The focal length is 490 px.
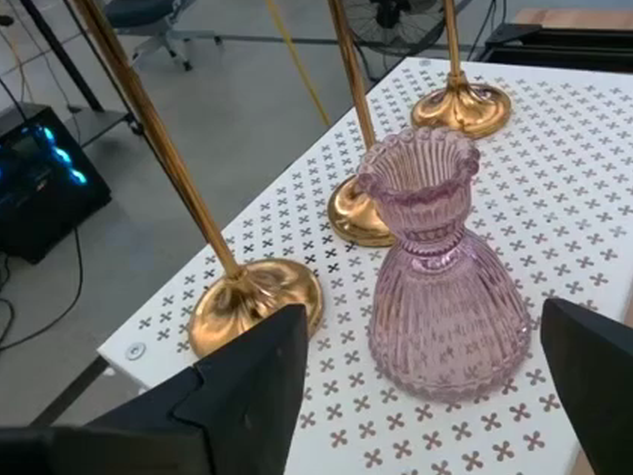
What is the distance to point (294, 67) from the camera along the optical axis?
288.9 centimetres

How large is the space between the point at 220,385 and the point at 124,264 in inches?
80.17

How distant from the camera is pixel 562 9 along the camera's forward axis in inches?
26.72

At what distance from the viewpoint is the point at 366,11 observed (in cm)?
235.6

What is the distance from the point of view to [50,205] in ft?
7.148

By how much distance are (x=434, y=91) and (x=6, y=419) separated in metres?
1.736

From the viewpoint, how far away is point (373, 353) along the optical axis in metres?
0.206

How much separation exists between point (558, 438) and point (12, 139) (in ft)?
7.489

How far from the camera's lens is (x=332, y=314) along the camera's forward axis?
232mm

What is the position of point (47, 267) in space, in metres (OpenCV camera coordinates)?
(-1.078, 0.121, 2.107)

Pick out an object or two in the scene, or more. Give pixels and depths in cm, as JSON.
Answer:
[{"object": "pink holder", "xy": [439, 281], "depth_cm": 16.4}]

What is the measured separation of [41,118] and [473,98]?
2.172 metres

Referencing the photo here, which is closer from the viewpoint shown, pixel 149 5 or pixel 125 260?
pixel 125 260

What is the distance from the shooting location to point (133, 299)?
5.946 feet

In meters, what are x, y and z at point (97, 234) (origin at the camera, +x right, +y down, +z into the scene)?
(-0.916, -0.014, 2.179)

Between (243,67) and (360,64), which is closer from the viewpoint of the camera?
(360,64)

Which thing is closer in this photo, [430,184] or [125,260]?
[430,184]

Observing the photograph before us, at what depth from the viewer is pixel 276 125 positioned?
8.007ft
